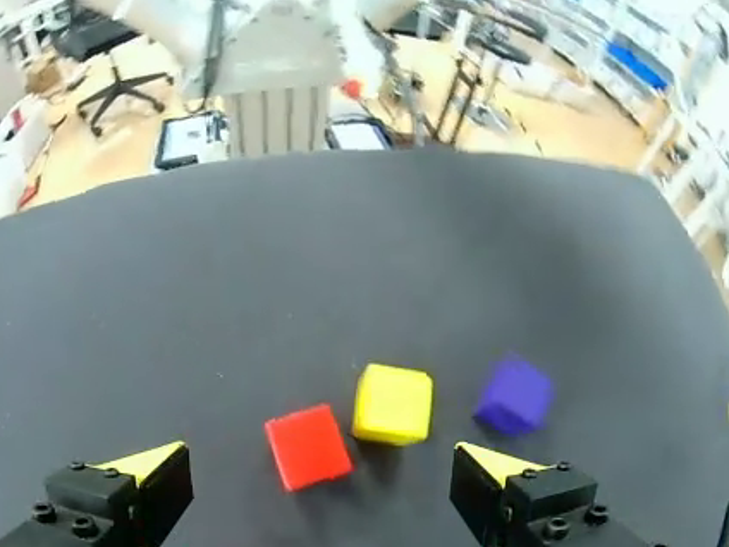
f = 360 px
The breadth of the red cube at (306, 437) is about 29 mm.
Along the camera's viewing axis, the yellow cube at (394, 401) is 160 mm out.
